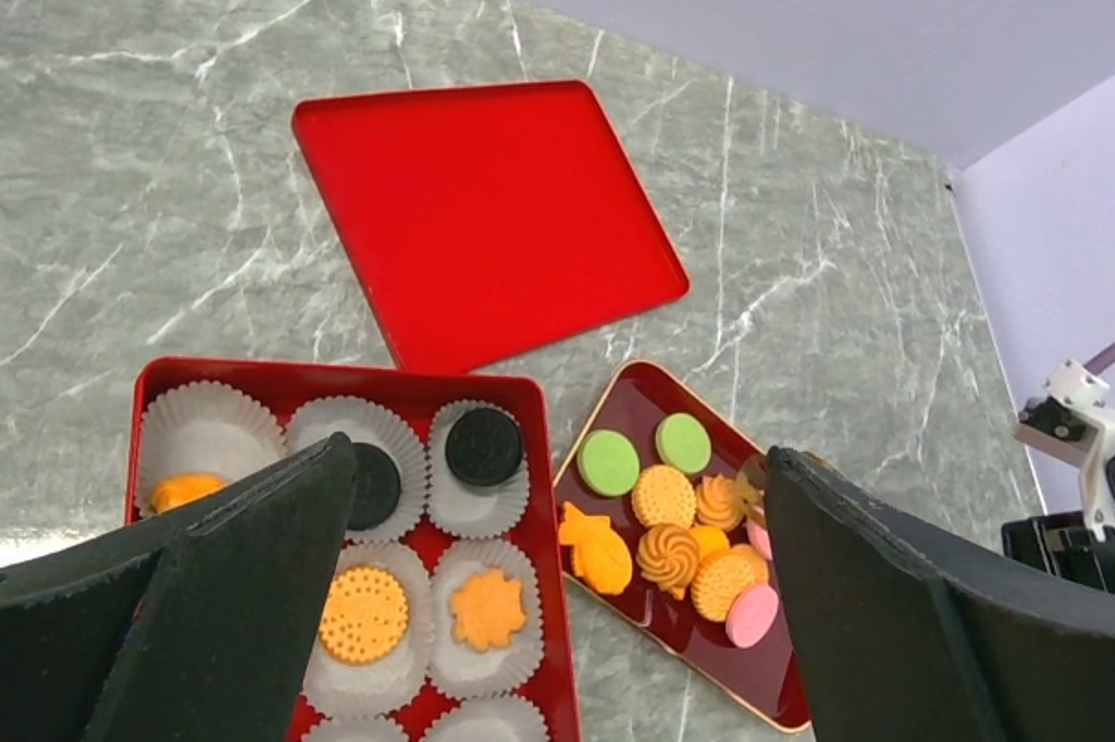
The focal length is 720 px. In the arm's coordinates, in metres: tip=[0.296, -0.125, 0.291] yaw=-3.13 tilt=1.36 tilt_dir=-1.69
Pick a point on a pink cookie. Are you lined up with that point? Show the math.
Pink cookie: pixel (754, 612)
Where the gripper would land if lowered straight down: (306, 606)
Error right in the image ≈ 0.279 m
Error up in the image ≈ 0.014 m
Image right, in the arm's axes = (cos(yaw), sin(yaw)) = (cos(-3.13), sin(-3.13)) = (-1.000, -0.012)
Image up, in the arm's axes = (-sin(yaw), cos(yaw)) = (0.012, -1.000)
Move = error right × image right + error up × image up = 0.279 × (-1.000, -0.012) + 0.014 × (0.012, -1.000) = (-0.279, -0.017) m
Goal = tip + move = (0.296, -0.125) + (-0.279, -0.017) = (0.017, -0.142) m
Distance to move = √((-0.279)² + (-0.017)²) = 0.280 m
Lined up (within 0.02 m)? 0.280 ≥ 0.02, so no
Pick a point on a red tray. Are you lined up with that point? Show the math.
Red tray: pixel (761, 676)
Where the gripper would land if lowered straight down: (306, 606)
Error right in the image ≈ 0.301 m
Error up in the image ≈ -0.024 m
Image right, in the arm's axes = (cos(yaw), sin(yaw)) = (cos(-3.13), sin(-3.13)) = (-1.000, -0.012)
Image up, in the arm's axes = (-sin(yaw), cos(yaw)) = (0.012, -1.000)
Move = error right × image right + error up × image up = 0.301 × (-1.000, -0.012) + (-0.024) × (0.012, -1.000) = (-0.301, 0.020) m
Goal = tip + move = (0.296, -0.125) + (-0.301, 0.020) = (-0.005, -0.105) m
Distance to move = √((-0.301)² + 0.020²) = 0.302 m
Lined up (within 0.02 m)? 0.302 ≥ 0.02, so no
